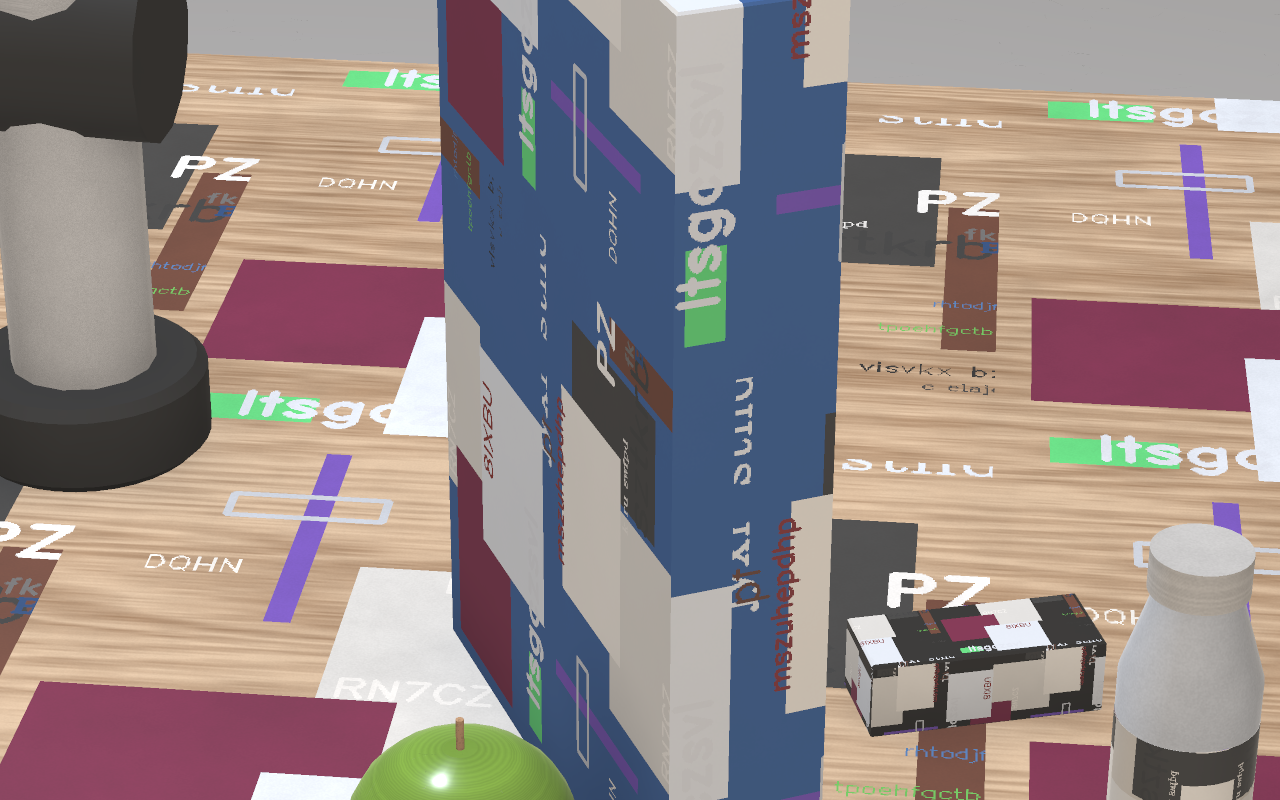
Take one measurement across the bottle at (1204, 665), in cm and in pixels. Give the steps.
Physical size: about 4.1 cm
Opposite edges: (1120, 658), (1262, 671)
Apparent size = sqrt((1262 - 1120)^2 + (671 - 658)^2) = 143 px
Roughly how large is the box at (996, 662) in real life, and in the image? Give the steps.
Physical size: about 8.7 cm
Opposite edges: (845, 679), (1105, 650)
Apparent size = sqrt((1105 - 845)^2 + (679 - 650)^2) = 262 px
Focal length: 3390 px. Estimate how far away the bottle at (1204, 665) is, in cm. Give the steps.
Distance = focal length * physical size / apparent size = 3390 * 4.1 / 143 = 97.2 cm
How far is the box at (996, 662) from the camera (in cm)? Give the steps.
Distance = focal length * physical size / apparent size = 3390 * 8.7 / 262 = 112.6 cm
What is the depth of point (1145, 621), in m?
0.98
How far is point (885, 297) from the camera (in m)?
1.42
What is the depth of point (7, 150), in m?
1.23
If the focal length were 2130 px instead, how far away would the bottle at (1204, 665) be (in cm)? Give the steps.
Distance = focal length * physical size / apparent size = 2130 * 4.1 / 143 = 61.1 cm
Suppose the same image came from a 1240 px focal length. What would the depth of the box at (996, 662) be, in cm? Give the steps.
Distance = focal length * physical size / apparent size = 1240 * 8.7 / 262 = 41.2 cm
